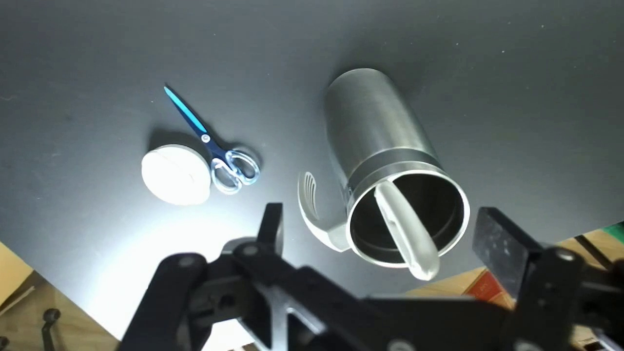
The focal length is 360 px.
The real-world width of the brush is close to 2 cm.
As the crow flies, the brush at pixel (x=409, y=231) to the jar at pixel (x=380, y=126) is 13 cm.
